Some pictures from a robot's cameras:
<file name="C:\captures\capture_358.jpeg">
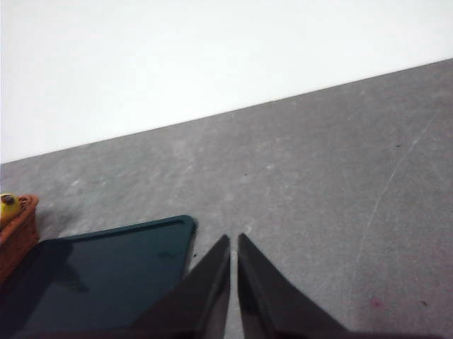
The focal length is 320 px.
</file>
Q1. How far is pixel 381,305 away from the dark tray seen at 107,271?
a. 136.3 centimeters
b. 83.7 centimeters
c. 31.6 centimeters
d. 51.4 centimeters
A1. c

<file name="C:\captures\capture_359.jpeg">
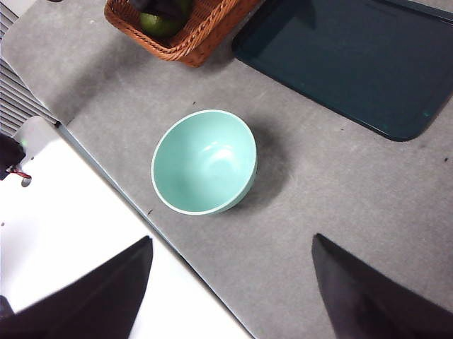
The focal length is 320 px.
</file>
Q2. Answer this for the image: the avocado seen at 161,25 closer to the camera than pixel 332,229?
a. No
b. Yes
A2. a

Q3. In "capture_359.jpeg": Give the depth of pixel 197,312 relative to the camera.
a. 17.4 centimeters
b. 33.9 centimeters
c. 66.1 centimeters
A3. b

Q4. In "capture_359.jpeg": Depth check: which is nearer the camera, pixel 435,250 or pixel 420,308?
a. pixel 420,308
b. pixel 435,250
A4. a

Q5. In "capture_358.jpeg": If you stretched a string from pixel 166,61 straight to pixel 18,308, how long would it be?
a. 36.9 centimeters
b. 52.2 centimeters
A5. b

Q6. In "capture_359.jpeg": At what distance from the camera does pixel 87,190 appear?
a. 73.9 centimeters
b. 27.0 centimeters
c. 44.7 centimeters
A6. c

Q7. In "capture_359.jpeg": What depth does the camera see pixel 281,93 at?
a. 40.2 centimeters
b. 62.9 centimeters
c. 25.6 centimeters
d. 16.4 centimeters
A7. a

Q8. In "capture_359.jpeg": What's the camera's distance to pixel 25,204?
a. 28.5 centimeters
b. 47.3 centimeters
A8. b

